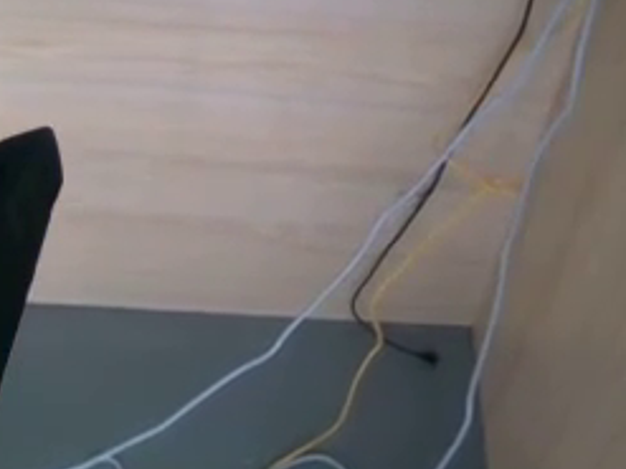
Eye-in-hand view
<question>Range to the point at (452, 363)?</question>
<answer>Approximately 126.7cm.</answer>
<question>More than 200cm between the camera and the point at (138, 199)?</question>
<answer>no</answer>
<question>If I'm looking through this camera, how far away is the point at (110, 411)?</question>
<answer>Roughly 121.5cm.</answer>
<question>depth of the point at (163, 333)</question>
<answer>Approximately 128.8cm.</answer>
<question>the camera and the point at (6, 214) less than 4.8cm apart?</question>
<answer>no</answer>
